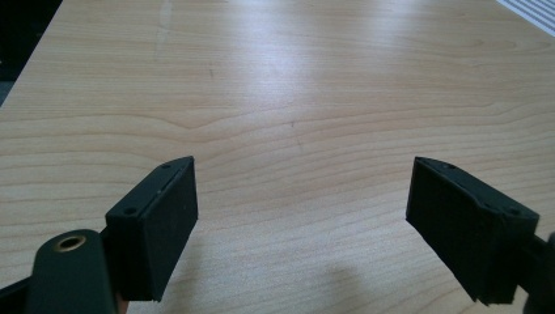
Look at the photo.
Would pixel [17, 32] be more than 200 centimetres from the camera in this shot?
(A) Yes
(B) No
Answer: (B)
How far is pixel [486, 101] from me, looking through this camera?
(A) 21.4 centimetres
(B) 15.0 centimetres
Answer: (A)
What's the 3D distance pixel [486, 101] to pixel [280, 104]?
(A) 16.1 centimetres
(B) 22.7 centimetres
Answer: (A)
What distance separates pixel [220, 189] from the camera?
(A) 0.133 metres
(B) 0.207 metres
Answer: (A)
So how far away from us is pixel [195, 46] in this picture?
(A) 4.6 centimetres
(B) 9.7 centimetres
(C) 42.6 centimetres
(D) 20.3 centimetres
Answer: (D)
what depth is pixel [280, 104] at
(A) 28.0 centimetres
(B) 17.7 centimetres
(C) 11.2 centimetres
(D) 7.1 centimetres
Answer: (B)
